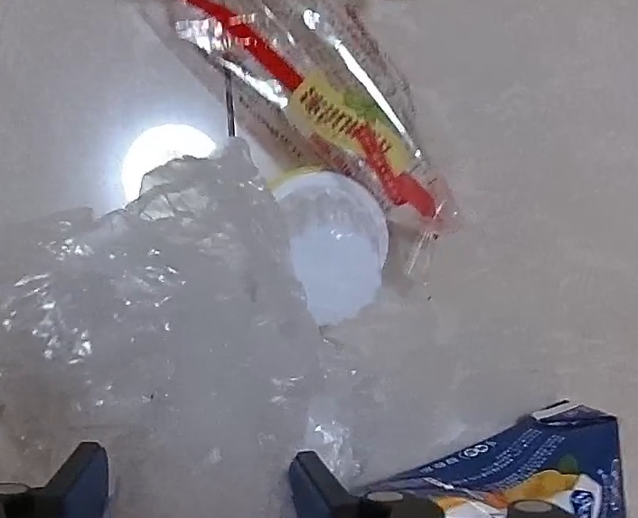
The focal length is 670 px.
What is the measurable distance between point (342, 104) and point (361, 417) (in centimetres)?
11.3

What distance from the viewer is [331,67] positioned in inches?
9.90

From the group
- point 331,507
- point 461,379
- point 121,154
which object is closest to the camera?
point 331,507

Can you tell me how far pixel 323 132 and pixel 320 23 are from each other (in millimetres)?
45

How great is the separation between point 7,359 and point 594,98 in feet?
0.866

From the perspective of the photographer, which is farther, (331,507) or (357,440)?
(357,440)

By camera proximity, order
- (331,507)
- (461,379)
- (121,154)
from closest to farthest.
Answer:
(331,507)
(121,154)
(461,379)

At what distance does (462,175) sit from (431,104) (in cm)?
3.0

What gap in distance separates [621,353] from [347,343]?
0.425ft

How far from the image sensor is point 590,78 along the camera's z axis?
291 millimetres

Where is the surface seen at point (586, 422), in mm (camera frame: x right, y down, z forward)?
(91, 52, 212)

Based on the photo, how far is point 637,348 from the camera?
0.929 ft

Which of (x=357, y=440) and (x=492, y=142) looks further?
(x=492, y=142)

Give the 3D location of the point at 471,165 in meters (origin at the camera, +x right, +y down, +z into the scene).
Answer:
(0.061, -0.037, 0.266)

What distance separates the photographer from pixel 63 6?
22.3 cm

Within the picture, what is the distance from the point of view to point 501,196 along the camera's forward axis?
26.9 cm

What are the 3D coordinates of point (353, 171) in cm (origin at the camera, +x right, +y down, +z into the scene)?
(1.3, -3.1, 24.7)

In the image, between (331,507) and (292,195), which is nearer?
(331,507)

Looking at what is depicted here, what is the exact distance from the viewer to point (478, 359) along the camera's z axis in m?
0.259

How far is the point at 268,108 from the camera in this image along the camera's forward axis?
24.2 cm

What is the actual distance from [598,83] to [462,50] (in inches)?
2.88

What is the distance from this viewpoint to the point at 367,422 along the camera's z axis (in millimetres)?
241

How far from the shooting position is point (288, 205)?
23.6 cm
